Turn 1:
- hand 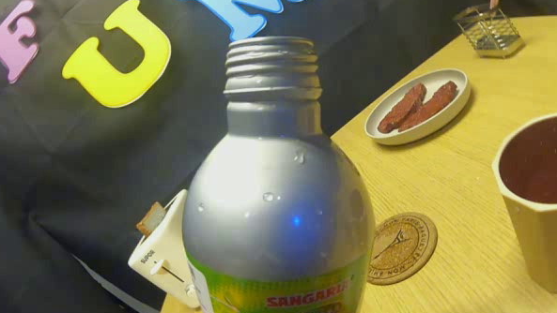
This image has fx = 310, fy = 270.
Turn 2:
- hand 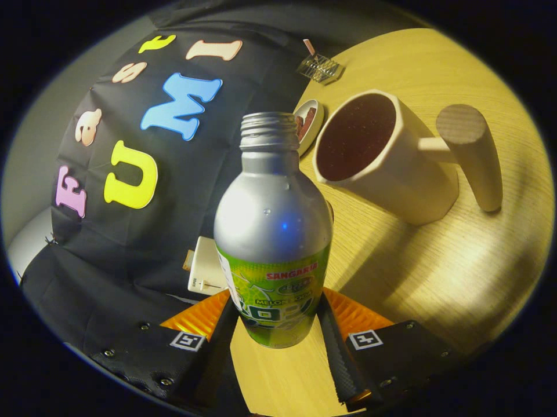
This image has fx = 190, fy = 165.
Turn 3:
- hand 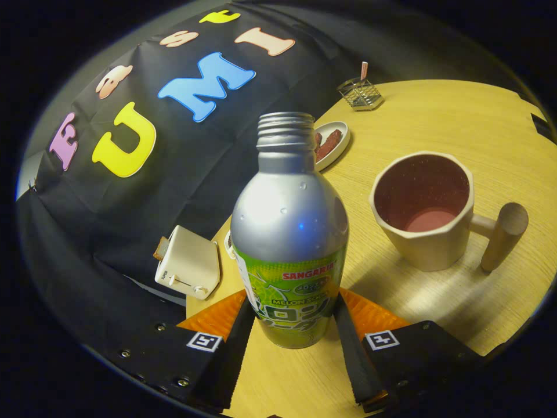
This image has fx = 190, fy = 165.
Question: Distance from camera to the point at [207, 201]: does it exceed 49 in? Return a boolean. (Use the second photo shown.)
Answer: false

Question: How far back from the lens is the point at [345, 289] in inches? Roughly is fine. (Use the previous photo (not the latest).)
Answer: That's 8 in.

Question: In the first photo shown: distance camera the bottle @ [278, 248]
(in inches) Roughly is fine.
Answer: Close to 3 in.

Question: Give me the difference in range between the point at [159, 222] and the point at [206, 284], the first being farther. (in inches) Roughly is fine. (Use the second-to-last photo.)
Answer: Roughly 11 in.

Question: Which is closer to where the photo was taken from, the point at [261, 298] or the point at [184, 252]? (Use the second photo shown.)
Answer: The point at [261, 298] is closest.

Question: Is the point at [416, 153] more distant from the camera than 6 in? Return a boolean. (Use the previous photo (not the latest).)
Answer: false

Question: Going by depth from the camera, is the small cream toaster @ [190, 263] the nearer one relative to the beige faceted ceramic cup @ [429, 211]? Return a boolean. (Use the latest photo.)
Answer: false

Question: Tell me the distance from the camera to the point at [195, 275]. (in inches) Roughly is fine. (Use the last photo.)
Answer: 16 in.

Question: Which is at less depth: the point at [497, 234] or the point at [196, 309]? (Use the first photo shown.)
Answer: Closer: the point at [497, 234]

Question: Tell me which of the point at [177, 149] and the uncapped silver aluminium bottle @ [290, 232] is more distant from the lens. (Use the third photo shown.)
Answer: I'd go with the point at [177, 149].

